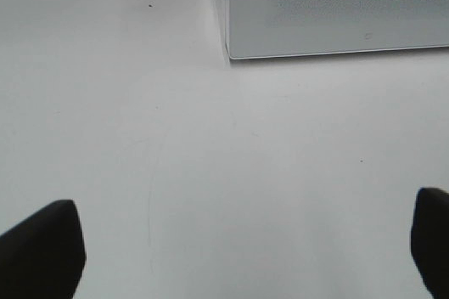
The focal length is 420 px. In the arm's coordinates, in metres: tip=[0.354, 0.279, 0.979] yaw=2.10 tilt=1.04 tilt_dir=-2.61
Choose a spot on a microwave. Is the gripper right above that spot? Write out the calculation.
Microwave: at (290, 1)
Going straight down, the gripper lands: below the image
Error right in the image: about 0.050 m
Error up in the image: about 0.360 m
Image right, in the arm's axes = (cos(yaw), sin(yaw)) = (cos(2.10), sin(2.10)) = (-0.505, 0.863)
Image up, in the arm's axes = (-sin(yaw), cos(yaw)) = (-0.863, -0.505)
Move = error right * image right + error up * image up = 0.050 * (-0.505, 0.863) + 0.360 * (-0.863, -0.505) = (-0.336, -0.139) m
New position = tip + move = (0.354, 0.279) + (-0.336, -0.139) = (0.018, 0.140) m
Distance to move = sqrt((-0.336)^2 + (-0.139)^2) = 0.364 m
Lined up (within 0.02 m)? 0.364 >= 0.02, so no
